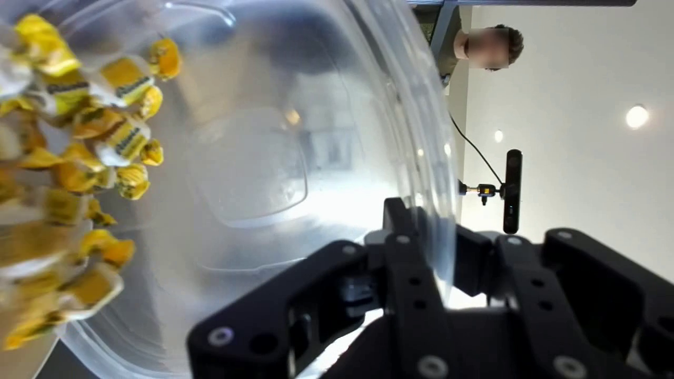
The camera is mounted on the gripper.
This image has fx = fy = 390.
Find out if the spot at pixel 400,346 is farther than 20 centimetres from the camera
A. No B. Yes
A.
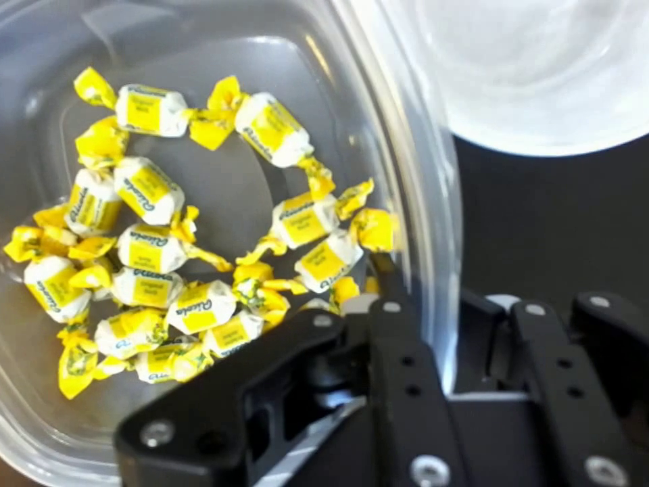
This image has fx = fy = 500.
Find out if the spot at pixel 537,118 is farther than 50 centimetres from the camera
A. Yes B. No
B.
